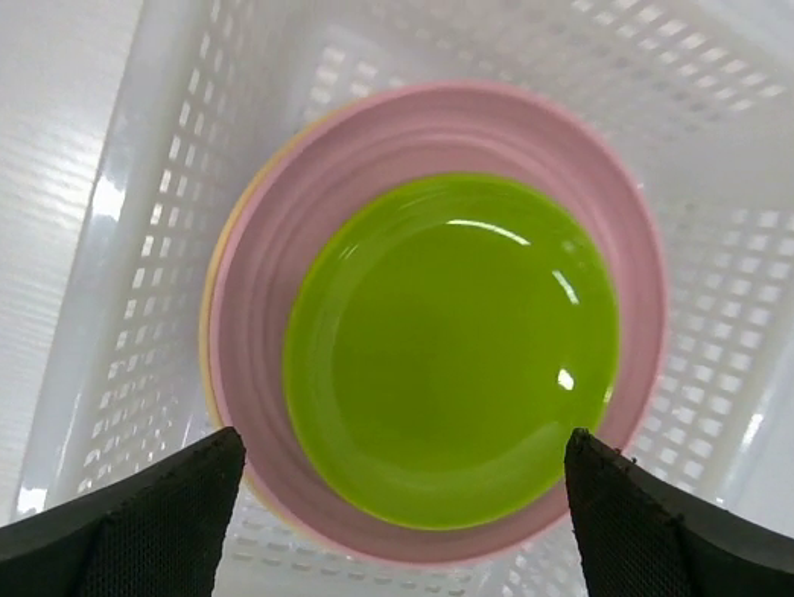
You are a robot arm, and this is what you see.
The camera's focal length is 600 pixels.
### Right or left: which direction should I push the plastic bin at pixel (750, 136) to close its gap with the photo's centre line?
left

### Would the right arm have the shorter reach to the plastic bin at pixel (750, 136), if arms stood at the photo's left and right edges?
yes

